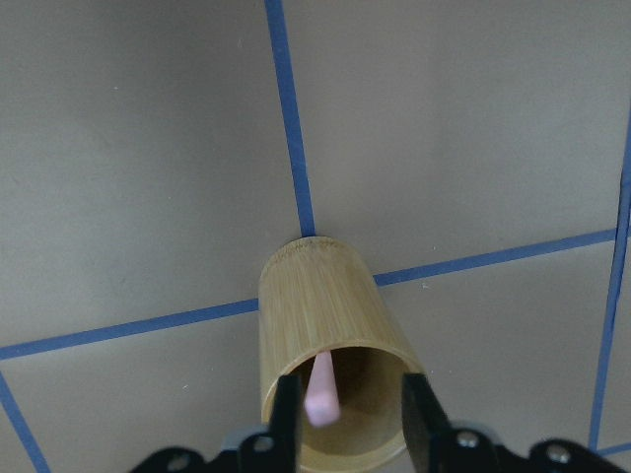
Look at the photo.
- Say the depth of the spot at pixel <86, 119>.
[1] 27.0 cm
[2] 15.5 cm
[3] 8.9 cm
- 1
- Say the depth of the spot at pixel <190, 273>.
[1] 31.5 cm
[2] 50.9 cm
[3] 19.5 cm
[4] 82.2 cm
- 1
- Say the depth of the spot at pixel <461, 51>.
[1] 15.6 cm
[2] 92.7 cm
[3] 51.2 cm
[4] 28.3 cm
- 4
- Say the depth of the spot at pixel <272, 310>.
[1] 70.1 cm
[2] 42.4 cm
[3] 25.6 cm
[4] 15.5 cm
- 3
- Say the depth of the spot at pixel <576, 374>.
[1] 60.5 cm
[2] 39.6 cm
[3] 92.4 cm
[4] 25.9 cm
- 2
- Say the depth of the spot at pixel <349, 201>.
[1] 31.0 cm
[2] 10.8 cm
[3] 6.3 cm
[4] 18.3 cm
- 1
- Find the depth of the spot at pixel <592, 442>.
[1] 118.5 cm
[2] 26.0 cm
[3] 71.4 cm
[4] 43.1 cm
- 4
